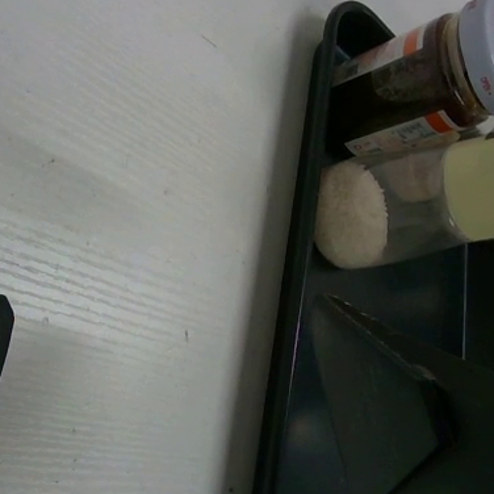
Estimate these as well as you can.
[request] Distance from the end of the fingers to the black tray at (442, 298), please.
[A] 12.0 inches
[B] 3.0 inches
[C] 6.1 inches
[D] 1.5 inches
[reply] [A]
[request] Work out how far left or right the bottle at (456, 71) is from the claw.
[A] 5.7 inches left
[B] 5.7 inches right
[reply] [B]
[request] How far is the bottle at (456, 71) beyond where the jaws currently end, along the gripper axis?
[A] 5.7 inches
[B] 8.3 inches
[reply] [A]
